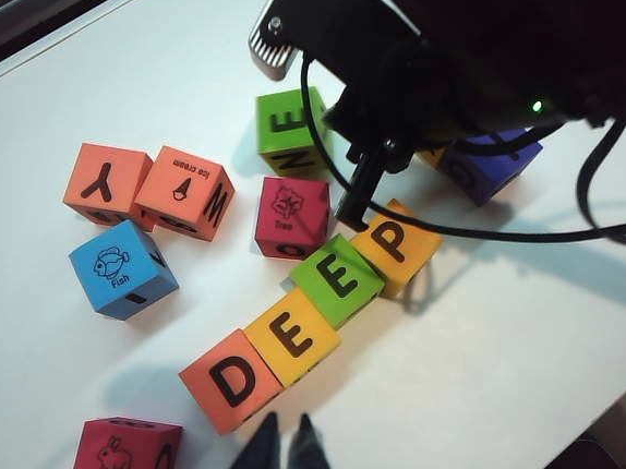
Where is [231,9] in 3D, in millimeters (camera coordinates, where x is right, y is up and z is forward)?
(-79, 220, 489)

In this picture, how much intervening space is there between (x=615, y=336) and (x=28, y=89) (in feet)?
1.81

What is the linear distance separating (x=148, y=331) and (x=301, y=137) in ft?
0.64

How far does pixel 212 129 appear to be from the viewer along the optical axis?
0.45 meters

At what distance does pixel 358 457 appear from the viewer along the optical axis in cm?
36.7

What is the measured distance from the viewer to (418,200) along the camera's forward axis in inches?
16.68

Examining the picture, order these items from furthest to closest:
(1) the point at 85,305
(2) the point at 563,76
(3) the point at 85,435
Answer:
1. (1) the point at 85,305
2. (3) the point at 85,435
3. (2) the point at 563,76

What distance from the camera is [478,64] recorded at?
0.20 meters

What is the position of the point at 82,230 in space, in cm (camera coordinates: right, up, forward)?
(-19.4, 0.3, 42.9)

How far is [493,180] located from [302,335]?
0.18 m

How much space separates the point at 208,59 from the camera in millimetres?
474

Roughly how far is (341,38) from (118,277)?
0.23m

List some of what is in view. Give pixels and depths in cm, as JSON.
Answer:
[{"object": "orange ice cream cube", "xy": [187, 190], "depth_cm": 38.0}, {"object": "red Tree cube", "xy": [295, 217], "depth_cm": 37.0}, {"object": "blue Fish cube", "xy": [122, 269], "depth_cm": 36.4}]

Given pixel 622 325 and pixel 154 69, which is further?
pixel 154 69

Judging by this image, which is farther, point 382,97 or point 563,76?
point 382,97

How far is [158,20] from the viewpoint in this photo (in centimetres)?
48.9

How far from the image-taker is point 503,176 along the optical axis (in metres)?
0.37

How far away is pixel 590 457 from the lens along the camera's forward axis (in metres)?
0.93
